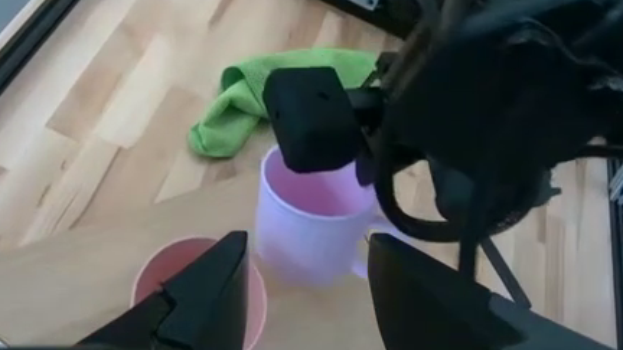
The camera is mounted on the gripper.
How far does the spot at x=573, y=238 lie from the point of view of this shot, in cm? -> 61.8 centimetres.
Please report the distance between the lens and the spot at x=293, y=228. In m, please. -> 0.316 metres.
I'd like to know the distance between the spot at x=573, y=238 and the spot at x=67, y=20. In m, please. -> 0.666 metres.
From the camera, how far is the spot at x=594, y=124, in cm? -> 17.2 centimetres.
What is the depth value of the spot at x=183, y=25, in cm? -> 55.4 centimetres.
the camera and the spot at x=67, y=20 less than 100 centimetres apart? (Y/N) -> Y.
